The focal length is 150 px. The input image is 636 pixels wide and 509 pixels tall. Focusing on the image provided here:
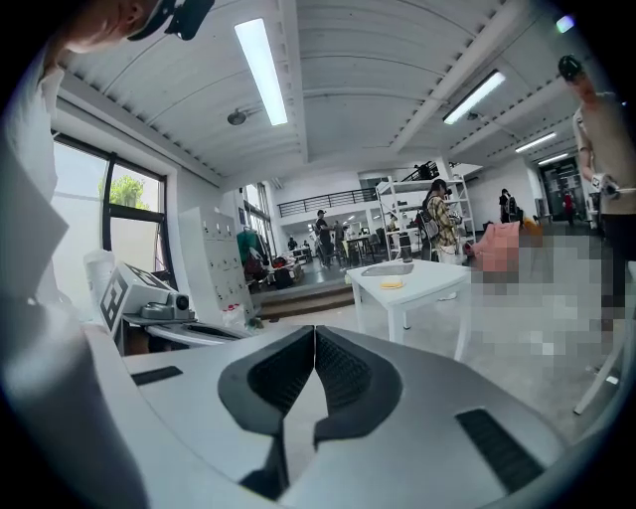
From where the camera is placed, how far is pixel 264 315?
228.9 cm

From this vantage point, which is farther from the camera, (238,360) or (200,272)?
(200,272)

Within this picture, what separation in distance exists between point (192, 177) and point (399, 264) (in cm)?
322.1

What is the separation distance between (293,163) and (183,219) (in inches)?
86.20

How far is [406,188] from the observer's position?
2.612m

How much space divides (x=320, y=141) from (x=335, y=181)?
2603mm

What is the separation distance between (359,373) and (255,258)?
343.8cm

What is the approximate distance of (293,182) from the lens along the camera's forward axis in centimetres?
481.9

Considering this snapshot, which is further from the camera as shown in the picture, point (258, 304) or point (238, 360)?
point (258, 304)

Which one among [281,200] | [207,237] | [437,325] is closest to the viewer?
[437,325]

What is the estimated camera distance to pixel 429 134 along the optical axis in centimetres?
221.7

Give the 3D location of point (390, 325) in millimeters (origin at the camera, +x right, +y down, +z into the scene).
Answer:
(333, 336, 610)

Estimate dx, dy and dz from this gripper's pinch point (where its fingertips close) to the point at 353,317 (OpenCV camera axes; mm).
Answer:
(496, 839, 1817)

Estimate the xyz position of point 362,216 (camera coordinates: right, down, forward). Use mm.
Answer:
(1514, -1221, 4886)

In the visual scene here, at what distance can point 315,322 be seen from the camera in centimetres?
198.5

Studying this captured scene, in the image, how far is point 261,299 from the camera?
2.870 m

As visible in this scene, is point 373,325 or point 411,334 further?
point 373,325

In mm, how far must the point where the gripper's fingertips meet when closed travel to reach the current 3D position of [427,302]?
711

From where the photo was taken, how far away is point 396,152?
108.42 inches

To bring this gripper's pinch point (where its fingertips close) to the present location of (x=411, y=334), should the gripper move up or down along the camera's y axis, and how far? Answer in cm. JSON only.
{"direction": "down", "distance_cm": 78.3}

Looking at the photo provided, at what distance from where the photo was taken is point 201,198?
2.189 m

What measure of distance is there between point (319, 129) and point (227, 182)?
7.143 feet

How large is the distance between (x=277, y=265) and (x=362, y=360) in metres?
3.555

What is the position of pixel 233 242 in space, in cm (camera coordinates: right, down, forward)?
(-142.7, -17.3, 234.3)

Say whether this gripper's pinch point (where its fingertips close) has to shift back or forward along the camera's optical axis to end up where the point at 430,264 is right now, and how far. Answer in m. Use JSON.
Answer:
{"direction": "forward", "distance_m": 0.796}

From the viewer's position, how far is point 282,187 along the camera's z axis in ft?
15.840

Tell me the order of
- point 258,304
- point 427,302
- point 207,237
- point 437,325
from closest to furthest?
point 427,302, point 437,325, point 207,237, point 258,304
